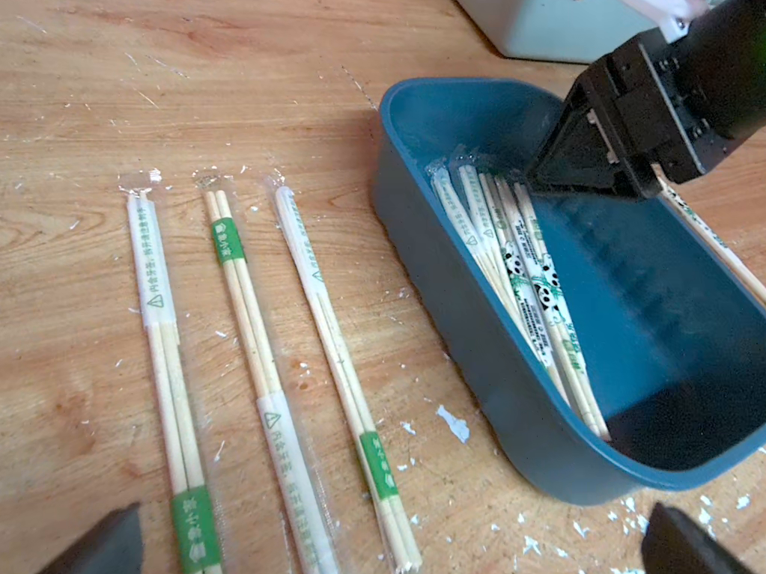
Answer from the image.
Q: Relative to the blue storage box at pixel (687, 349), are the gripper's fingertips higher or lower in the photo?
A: lower
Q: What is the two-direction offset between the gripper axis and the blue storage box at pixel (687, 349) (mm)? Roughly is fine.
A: 181 to the right, 99 down
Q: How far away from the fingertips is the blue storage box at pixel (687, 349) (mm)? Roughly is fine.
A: 275
